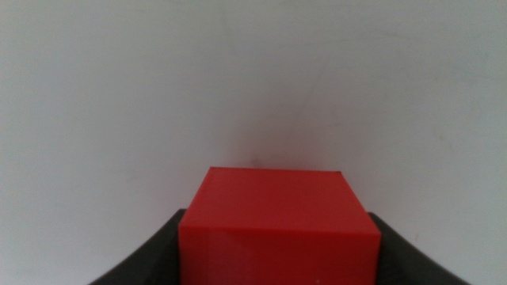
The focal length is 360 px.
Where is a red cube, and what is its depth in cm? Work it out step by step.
Position in the image: (277, 229)
Edges: (179, 226), (375, 226)
Size in pixels = 375 - 179 = 196 px
Physical size ≈ 5.5 cm
Distance from the camera = focal length · physical size / size in pixels = 360 · 5.5 / 196 = 10.1 cm
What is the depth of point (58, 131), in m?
0.16
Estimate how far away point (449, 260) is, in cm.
15.9
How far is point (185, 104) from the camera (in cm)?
15.2
